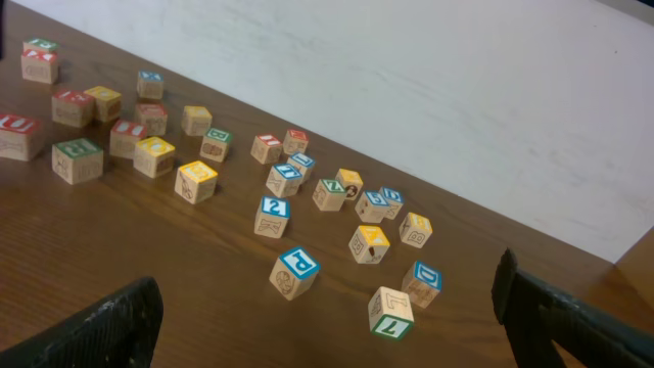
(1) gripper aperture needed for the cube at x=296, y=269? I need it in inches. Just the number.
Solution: 1.6
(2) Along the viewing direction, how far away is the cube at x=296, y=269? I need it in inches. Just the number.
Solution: 11.4
